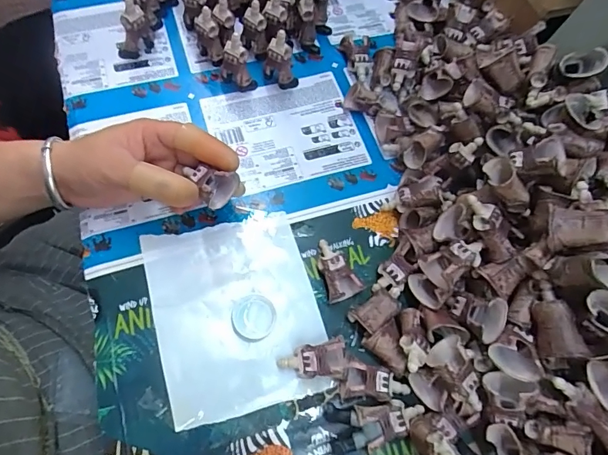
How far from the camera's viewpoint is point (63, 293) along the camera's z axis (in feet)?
1.297

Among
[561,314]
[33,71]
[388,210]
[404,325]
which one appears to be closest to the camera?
[561,314]

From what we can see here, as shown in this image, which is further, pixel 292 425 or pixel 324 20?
pixel 324 20

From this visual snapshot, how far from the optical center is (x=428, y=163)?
36.3cm

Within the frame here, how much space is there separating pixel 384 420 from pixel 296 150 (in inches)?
8.86

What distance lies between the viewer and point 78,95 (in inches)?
14.70

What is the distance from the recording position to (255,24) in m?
0.377

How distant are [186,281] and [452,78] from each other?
284 millimetres

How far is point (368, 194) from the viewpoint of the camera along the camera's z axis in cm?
37.2

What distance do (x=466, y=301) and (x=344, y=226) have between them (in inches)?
4.27

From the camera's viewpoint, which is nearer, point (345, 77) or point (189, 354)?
point (189, 354)

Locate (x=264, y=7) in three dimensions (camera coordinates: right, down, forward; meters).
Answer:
(-0.037, -0.207, 0.384)

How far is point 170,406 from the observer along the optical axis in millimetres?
294

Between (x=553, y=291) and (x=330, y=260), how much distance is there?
148mm

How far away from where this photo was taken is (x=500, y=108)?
337mm

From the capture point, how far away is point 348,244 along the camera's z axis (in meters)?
0.355

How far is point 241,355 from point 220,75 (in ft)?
0.849

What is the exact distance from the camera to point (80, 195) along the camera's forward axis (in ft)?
1.019

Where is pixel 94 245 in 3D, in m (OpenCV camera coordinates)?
(-0.170, 0.015, 0.331)

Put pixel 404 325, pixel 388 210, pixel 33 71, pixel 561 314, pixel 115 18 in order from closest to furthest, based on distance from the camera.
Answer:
pixel 561 314, pixel 404 325, pixel 388 210, pixel 115 18, pixel 33 71

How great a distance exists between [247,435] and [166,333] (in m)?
0.091

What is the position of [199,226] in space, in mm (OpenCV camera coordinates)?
(-87, -1, 344)

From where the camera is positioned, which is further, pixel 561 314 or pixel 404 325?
pixel 404 325
